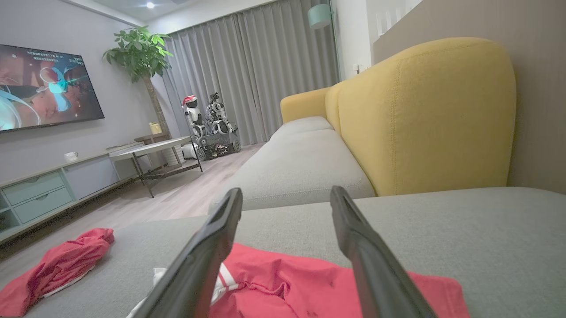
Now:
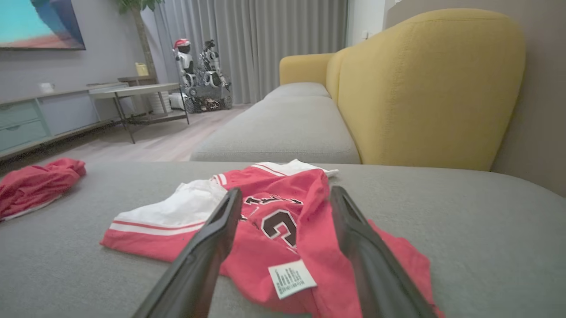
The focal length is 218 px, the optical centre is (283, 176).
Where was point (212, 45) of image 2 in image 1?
[217, 97]
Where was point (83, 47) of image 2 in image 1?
[102, 116]
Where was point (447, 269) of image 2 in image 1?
[481, 305]
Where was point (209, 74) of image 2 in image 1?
[217, 123]
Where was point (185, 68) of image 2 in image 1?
[194, 120]
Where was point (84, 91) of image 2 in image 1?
[104, 155]
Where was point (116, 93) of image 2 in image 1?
[133, 154]
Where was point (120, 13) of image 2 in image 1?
[132, 82]
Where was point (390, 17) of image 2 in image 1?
[376, 49]
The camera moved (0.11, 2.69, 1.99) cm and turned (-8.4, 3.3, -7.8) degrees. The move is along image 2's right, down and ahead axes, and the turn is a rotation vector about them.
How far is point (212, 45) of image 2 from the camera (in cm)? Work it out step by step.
Match in image 1: (217, 97)
Lens distortion: small
With the camera's turn undone = (217, 97) rotated by (8.4, -3.3, 7.8) degrees = (213, 46)
Parallax in x = 213 - 212 = 1 px, too small to triangulate
Depth by eye ≈ 315.4 cm
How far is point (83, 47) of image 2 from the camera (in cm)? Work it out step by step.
Match in image 1: (102, 116)
Lens distortion: too large to triangulate
Depth by eye ≈ 221.2 cm
